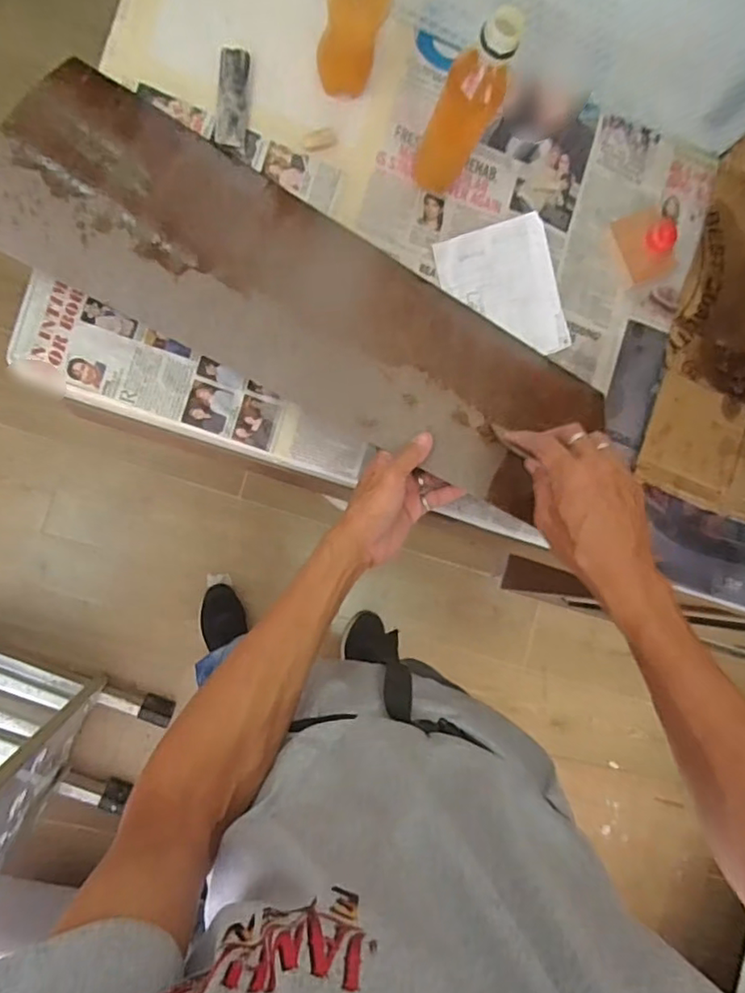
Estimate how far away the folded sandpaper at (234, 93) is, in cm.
56.2
